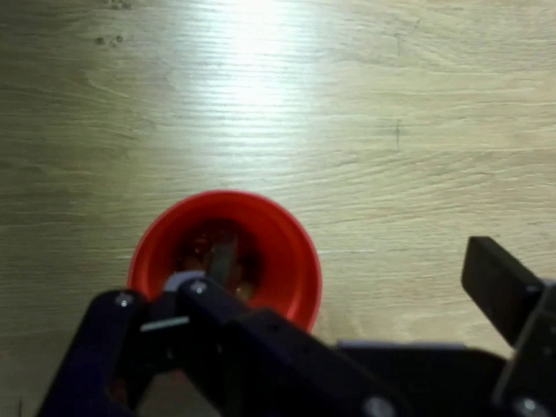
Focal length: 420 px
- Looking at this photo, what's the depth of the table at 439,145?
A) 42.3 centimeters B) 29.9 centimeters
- B)
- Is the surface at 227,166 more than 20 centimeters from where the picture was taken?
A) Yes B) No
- A)
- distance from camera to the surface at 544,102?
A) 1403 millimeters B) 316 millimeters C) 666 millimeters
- B)
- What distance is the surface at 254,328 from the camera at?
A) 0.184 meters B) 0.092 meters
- B)
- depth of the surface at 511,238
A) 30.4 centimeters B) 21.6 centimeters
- A)
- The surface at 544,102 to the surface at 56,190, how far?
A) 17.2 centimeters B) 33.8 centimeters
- B)
